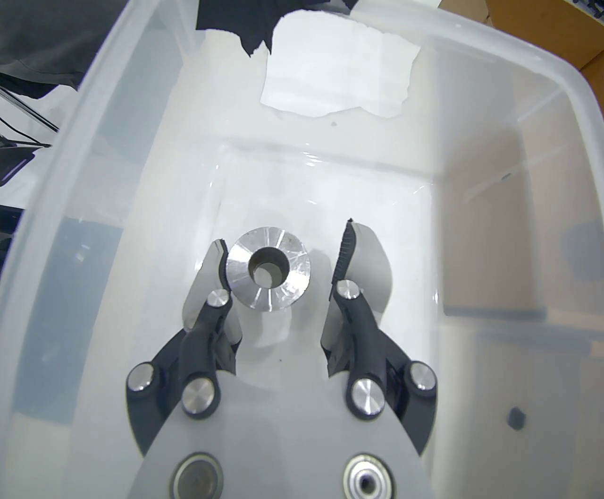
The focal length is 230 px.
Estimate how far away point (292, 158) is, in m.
0.172
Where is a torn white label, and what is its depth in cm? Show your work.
Pixel: (336, 66)
Edge pixels: (271, 53), (409, 83)
Span in the image = sqrt((409 - 271)^2 + (83 - 53)^2) = 141 px
True span ≈ 7.1 cm
Distance from the camera = focal length * true span / span in the image = 230 * 7.1 / 141 = 11.6 cm
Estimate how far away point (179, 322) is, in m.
0.139
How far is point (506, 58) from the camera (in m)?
0.089
